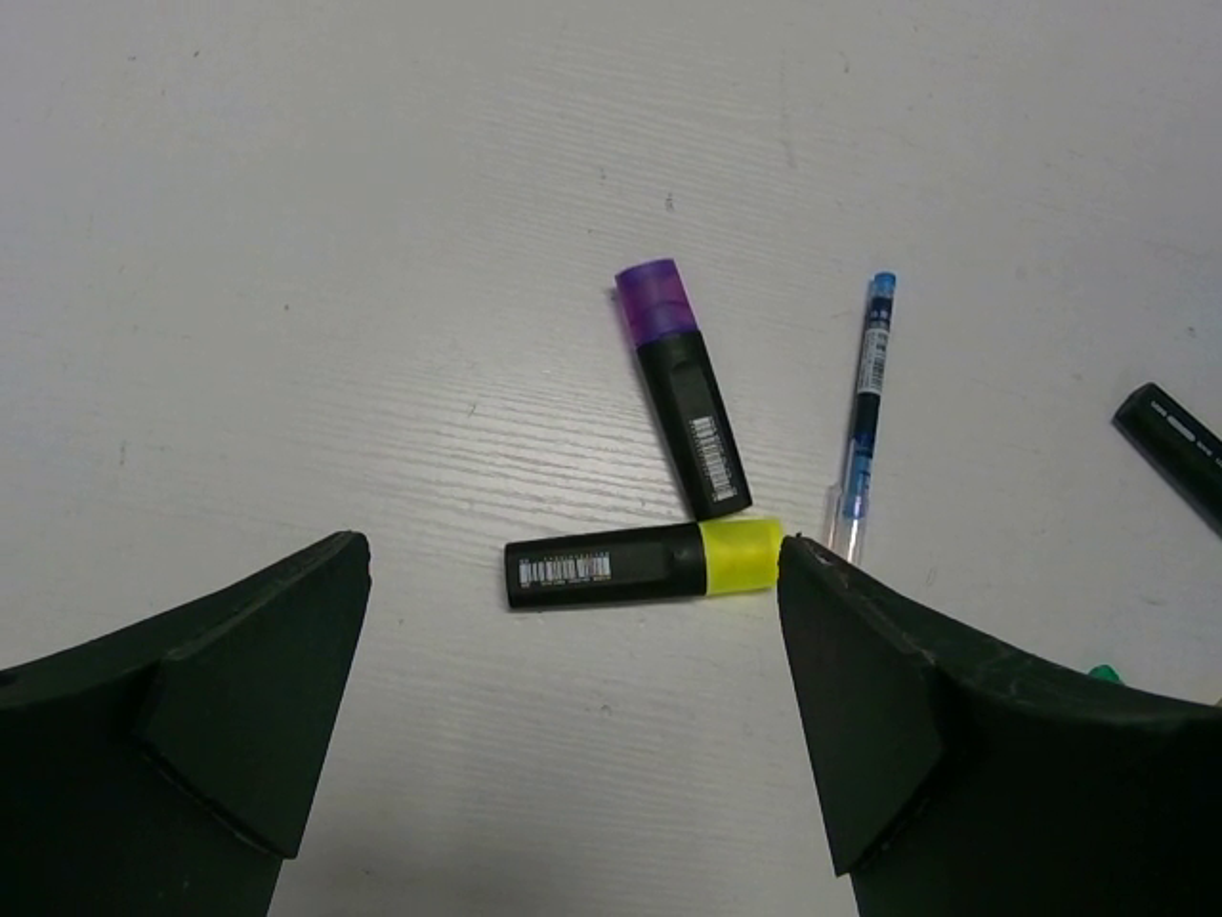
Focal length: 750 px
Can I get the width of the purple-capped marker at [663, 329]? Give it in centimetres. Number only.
2.5

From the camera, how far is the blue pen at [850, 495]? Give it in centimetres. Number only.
29.9

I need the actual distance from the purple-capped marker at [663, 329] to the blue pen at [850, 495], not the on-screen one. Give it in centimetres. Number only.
10.0

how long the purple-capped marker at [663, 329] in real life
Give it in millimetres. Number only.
104

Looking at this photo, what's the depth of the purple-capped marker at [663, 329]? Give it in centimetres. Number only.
29.2

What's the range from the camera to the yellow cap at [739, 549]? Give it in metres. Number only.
0.277

